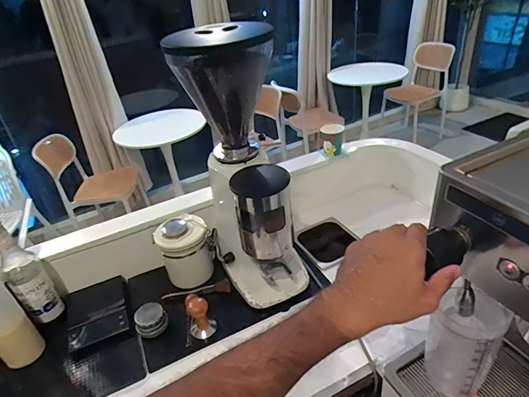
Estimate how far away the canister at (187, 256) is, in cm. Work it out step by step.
Endpoints: (184, 213), (184, 289)
True size: about 19.2 cm
Size in pixels = 289 - 213 = 76 px
Focal length: about 360 px
Distance from the camera = focal length * true size / size in pixels = 360 * 19.2 / 76 = 90.9 cm
